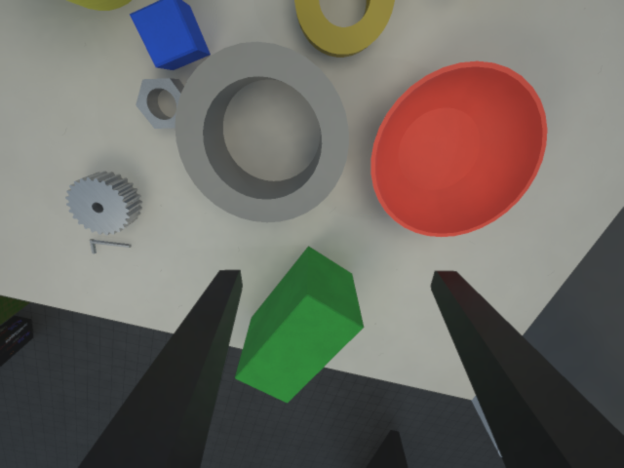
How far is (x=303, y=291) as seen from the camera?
8.75 inches

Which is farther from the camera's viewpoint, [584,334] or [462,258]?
[584,334]

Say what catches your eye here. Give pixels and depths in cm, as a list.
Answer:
- hex key (105, 243): 27.6 cm
- gear (112, 199): 23.9 cm
- nut (151, 100): 22.0 cm
- block (300, 327): 22.4 cm
- bowl (458, 148): 23.9 cm

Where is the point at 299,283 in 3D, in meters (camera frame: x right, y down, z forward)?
(-0.010, 0.039, 0.240)

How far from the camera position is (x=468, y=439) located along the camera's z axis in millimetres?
1449

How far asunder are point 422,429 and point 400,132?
5.277 ft

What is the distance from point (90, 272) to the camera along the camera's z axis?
0.960ft

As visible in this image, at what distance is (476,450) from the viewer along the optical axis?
1.488 metres

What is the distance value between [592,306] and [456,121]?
43.2 cm

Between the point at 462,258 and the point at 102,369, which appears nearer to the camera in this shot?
the point at 462,258

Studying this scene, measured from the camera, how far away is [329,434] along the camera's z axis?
1.434m

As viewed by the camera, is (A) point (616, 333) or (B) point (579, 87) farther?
(A) point (616, 333)

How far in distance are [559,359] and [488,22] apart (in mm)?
518

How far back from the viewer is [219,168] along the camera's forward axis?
213mm

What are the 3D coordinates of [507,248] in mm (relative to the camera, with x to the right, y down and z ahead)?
(181, 13, 281)

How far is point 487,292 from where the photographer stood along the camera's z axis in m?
0.302

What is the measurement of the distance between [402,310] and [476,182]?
143mm

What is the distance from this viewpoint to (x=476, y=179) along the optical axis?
245 millimetres
